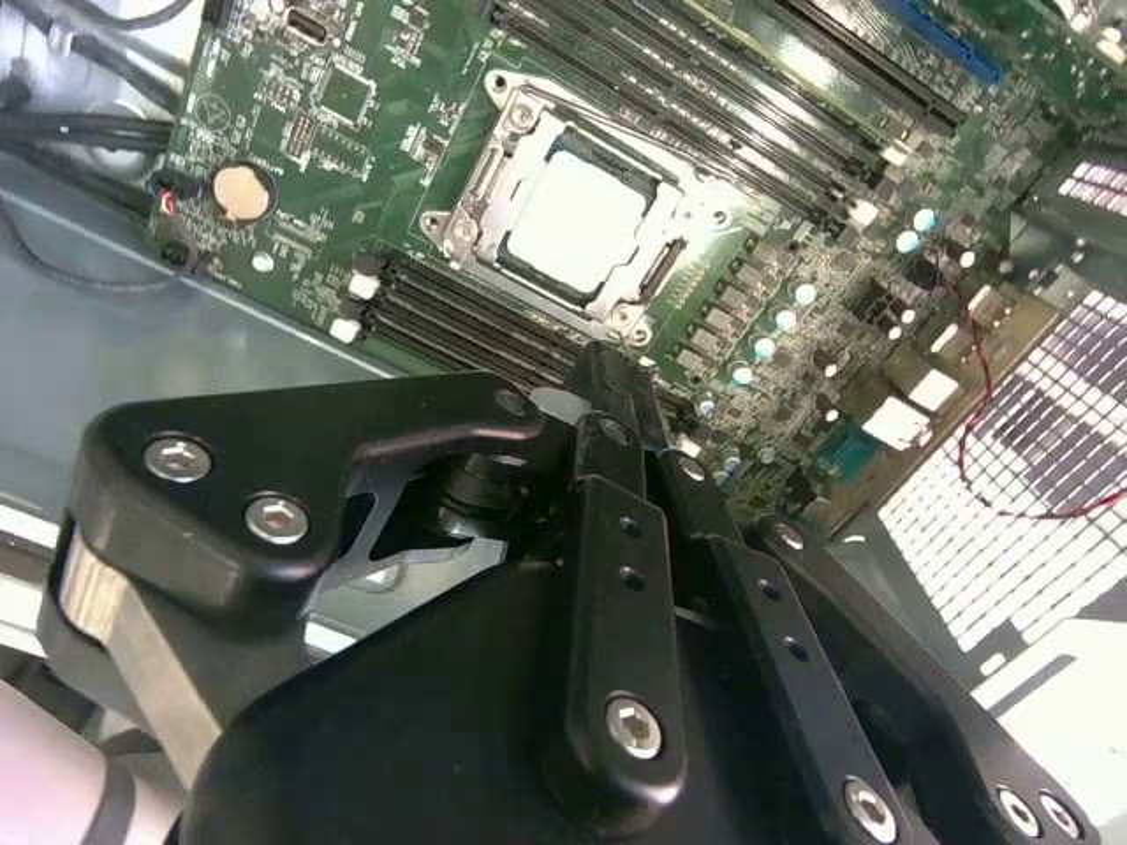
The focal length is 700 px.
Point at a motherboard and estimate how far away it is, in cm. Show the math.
Position in the image: (758, 194)
Opposite edges: (206, 257), (1004, 257)
Size in the image = 1004 - 206 = 798 px
Real size ~ 31.6 cm
Depth = focal length * real size / size in the image = 700 * 31.6 / 798 = 27.7 cm
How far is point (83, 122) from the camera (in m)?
0.26
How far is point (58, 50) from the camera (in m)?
0.25
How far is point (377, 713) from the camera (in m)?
0.06
